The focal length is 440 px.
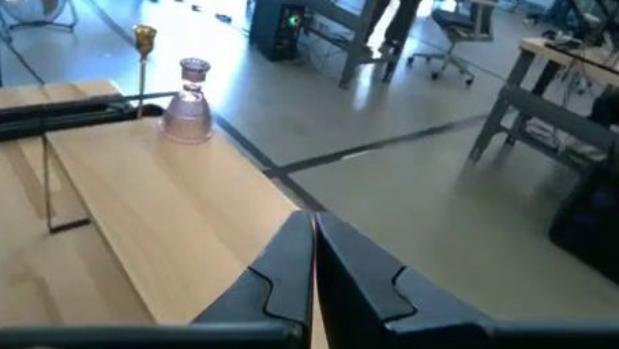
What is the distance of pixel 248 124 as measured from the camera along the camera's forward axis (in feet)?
8.877

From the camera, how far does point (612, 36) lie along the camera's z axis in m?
2.610

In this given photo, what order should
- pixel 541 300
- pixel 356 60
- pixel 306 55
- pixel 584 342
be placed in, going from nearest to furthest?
1. pixel 584 342
2. pixel 541 300
3. pixel 356 60
4. pixel 306 55

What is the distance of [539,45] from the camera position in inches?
100.32

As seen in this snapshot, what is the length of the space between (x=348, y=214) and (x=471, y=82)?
2.874m

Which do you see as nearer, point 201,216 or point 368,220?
point 201,216

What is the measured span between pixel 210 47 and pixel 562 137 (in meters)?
2.680

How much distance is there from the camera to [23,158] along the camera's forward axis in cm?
64.7

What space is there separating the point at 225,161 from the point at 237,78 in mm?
2850

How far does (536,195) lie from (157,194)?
9.399 feet

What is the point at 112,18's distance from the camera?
3.657 meters

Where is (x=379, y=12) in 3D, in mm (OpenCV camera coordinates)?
(537, -1253, 3432)

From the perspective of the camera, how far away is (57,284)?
19.25 inches

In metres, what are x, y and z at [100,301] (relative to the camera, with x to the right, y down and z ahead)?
(-0.236, 0.143, 0.486)

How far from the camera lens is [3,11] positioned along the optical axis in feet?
9.458

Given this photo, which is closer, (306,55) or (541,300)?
(541,300)

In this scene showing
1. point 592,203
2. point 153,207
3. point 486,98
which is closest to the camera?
point 153,207

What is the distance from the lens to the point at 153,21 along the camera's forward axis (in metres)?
3.820

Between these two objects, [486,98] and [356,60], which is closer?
[356,60]

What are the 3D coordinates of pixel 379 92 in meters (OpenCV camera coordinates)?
(0.569, -0.681, 3.678)

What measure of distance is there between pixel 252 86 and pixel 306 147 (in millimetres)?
830

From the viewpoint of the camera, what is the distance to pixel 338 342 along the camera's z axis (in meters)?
0.085

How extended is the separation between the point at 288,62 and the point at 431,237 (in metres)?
2.123
